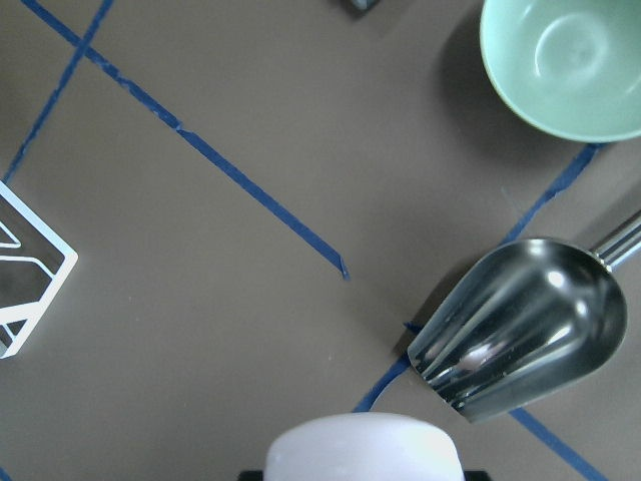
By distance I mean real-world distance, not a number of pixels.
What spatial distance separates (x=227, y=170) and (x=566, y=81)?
0.260m

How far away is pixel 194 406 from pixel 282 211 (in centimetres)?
19.0

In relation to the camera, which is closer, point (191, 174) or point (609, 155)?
point (609, 155)

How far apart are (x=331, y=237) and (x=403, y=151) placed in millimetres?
87

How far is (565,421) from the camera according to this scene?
1.088 ft

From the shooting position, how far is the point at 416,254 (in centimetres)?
35.4

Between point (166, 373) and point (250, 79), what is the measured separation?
0.873 ft

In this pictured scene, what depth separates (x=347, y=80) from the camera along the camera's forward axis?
36.1cm

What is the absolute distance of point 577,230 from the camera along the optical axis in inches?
12.71

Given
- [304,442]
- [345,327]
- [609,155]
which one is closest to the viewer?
[304,442]

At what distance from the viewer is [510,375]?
0.312 m

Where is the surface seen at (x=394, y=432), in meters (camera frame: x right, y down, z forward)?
(0.019, 0.052, 0.125)

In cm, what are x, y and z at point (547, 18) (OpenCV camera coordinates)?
(14.8, -14.4, 30.2)

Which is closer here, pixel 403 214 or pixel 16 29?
pixel 403 214

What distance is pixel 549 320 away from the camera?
0.299 m

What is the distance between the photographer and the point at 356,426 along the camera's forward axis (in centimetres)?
12.7

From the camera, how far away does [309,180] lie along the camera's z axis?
0.373 m

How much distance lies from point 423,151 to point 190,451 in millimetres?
326

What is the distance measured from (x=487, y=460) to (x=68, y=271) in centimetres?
39.8

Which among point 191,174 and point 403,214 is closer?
point 403,214

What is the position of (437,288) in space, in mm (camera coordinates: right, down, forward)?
(87, 37, 350)

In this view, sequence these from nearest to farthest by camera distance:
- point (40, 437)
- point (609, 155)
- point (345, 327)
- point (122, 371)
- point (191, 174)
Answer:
1. point (609, 155)
2. point (345, 327)
3. point (191, 174)
4. point (122, 371)
5. point (40, 437)

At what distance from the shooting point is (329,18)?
0.363 m
